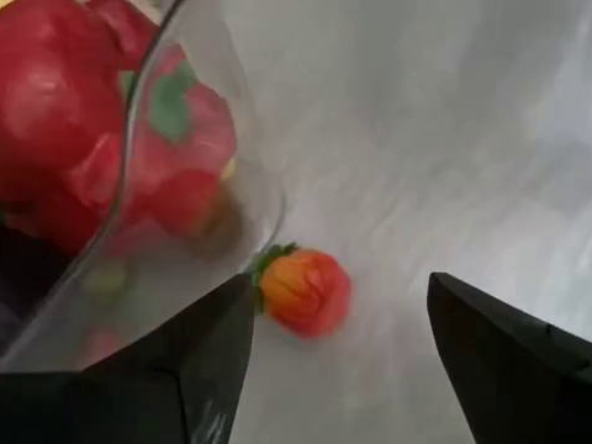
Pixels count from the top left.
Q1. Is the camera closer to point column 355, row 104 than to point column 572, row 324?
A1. no

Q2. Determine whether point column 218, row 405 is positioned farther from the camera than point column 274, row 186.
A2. no

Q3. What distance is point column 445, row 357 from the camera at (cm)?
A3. Around 9.4cm.

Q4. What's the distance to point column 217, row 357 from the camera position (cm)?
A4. That's 7.7cm.

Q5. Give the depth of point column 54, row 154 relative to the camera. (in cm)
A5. Somewhere near 10.3cm.

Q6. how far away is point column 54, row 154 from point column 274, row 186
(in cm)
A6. My estimate is 9.0cm.

